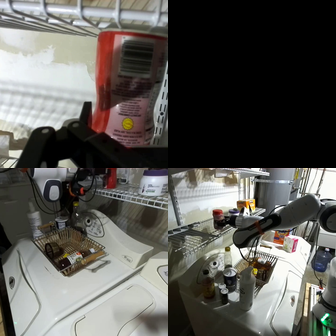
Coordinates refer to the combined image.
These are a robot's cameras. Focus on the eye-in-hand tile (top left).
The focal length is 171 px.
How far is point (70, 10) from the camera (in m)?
0.116
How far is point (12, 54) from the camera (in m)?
0.496
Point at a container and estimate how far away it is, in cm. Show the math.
Position in the image: (130, 88)
Edges: (95, 86), (159, 91)
Apparent size = √((159 − 95)² + (91 − 86)²) = 64 px
Actual size ≈ 6.1 cm
Distance from the camera = focal length × actual size ÷ apparent size = 171 × 6.1 ÷ 64 = 16.3 cm
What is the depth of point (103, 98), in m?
0.165
